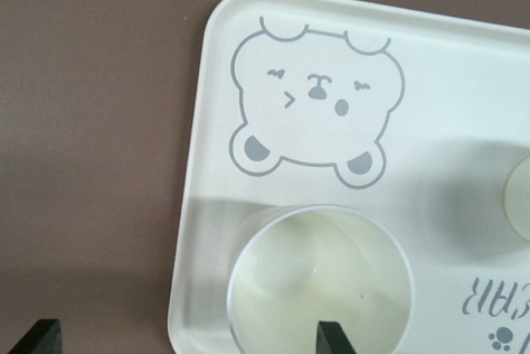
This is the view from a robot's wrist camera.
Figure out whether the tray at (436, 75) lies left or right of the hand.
right

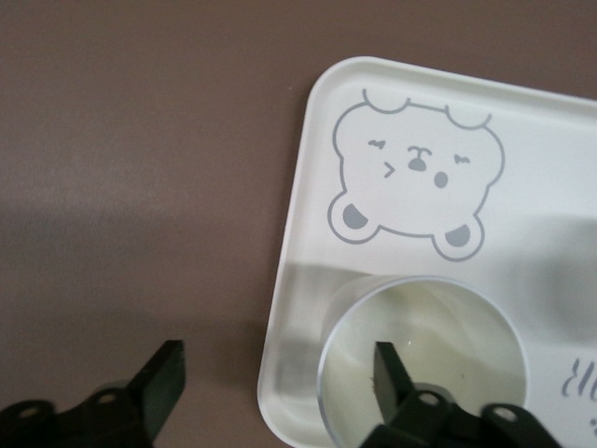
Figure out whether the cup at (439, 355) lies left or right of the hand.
right

